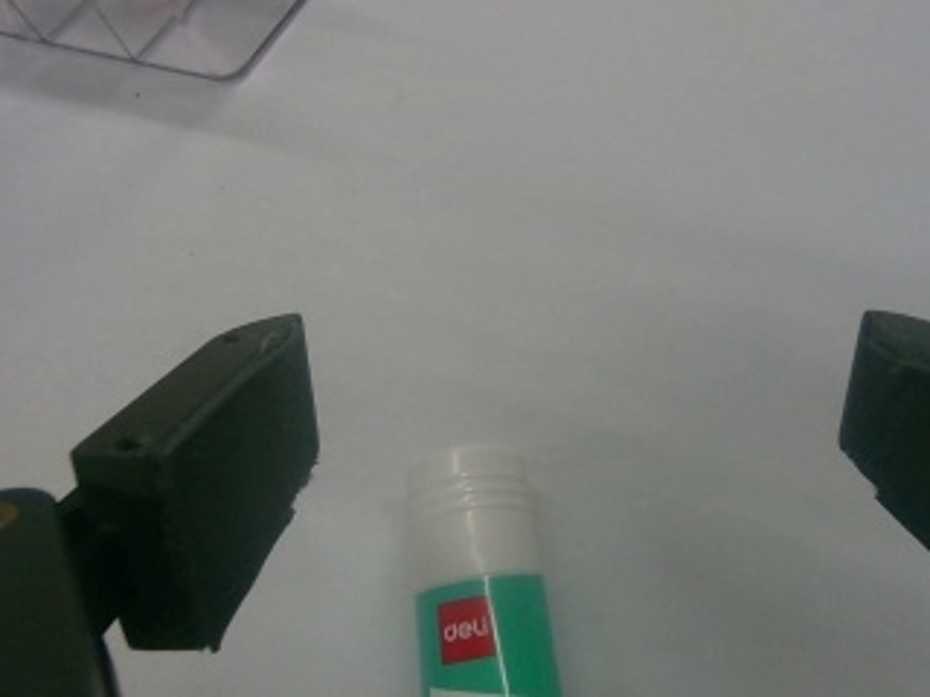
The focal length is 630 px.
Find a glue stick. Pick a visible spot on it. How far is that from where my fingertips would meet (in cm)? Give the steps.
Where the fingertips would meet: pixel (583, 385), depth ≈ 11.2 cm
Glue stick: pixel (480, 602), depth ≈ 11.1 cm
Forward = object depth - fingertip depth = 11.1 - 11.2 = -0.1 cm
Right of the fingertips ≈ -1.8 cm
Down from the fingertips ≈ 3.8 cm
Straight-line distance = √(forward² + right² + down²) = √((-0.1)² + (-1.8)² + 3.8²) = 4.2 cm
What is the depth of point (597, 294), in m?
0.171
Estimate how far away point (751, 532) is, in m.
0.138
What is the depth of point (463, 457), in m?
0.125
